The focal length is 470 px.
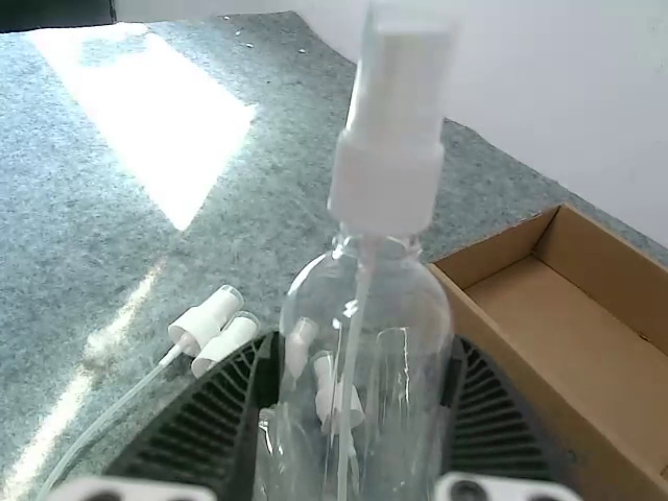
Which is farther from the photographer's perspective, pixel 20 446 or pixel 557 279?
pixel 557 279

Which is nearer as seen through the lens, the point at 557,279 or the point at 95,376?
the point at 95,376

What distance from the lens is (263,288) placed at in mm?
287

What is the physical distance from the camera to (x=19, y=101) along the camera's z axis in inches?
14.81

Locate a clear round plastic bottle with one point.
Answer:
[360, 303]

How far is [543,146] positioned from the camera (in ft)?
1.636

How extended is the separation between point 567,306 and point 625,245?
0.176 ft

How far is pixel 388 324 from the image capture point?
0.362 feet

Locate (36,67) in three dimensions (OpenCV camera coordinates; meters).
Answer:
(-0.271, -0.162, 0.414)

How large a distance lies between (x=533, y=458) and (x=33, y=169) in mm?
358

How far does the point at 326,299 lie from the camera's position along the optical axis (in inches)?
4.44

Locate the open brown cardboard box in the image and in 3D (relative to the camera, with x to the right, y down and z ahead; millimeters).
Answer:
(585, 303), at (168, 36, 329)

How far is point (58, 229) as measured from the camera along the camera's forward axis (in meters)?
0.292

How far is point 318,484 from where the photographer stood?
0.400ft

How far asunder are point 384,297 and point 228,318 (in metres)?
0.165

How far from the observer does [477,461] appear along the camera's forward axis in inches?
3.22

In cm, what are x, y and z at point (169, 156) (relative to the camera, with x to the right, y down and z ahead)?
(-13.4, -7.3, 36.3)

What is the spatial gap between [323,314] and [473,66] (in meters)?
0.488

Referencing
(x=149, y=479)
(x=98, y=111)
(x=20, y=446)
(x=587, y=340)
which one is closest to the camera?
(x=149, y=479)
